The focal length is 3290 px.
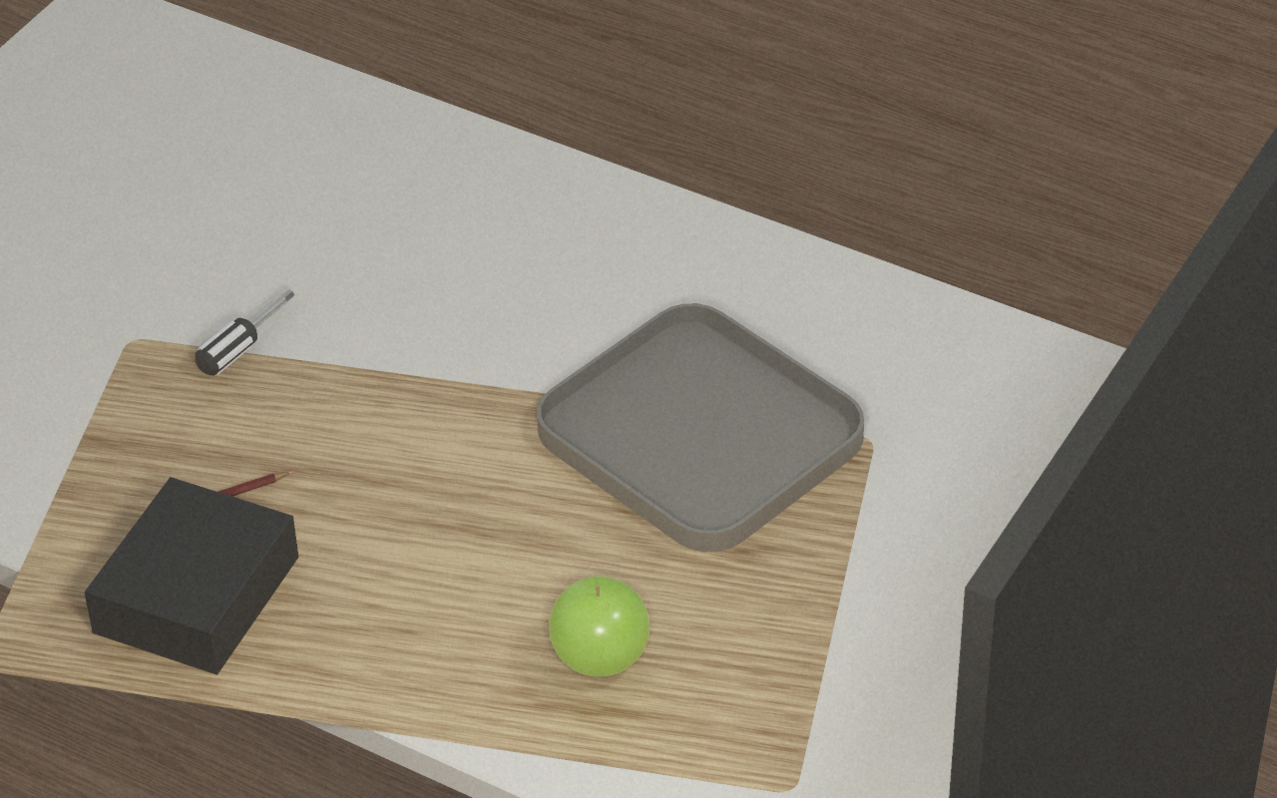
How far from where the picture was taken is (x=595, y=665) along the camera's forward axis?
2407 millimetres

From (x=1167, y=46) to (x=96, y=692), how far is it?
1.564 meters

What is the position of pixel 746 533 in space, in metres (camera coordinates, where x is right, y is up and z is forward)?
(0.083, -0.103, 2.536)

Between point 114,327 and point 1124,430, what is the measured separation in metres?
0.987

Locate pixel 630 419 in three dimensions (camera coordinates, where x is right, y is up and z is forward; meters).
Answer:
(-0.007, -0.016, 2.632)

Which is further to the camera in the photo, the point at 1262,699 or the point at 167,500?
the point at 1262,699

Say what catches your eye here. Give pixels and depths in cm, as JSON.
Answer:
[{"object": "box", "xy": [192, 575], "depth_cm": 245.9}]

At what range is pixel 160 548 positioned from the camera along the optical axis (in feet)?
8.133

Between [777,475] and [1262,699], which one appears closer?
[777,475]

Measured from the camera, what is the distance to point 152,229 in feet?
9.222

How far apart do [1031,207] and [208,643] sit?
1634mm

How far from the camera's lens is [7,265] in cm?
278.2

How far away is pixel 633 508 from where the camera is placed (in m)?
2.561

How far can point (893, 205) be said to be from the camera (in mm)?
3817

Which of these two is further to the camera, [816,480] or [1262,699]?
[1262,699]

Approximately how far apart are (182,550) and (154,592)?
45 mm

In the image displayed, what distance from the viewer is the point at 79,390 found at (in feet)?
8.766

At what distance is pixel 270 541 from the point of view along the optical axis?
2482 mm
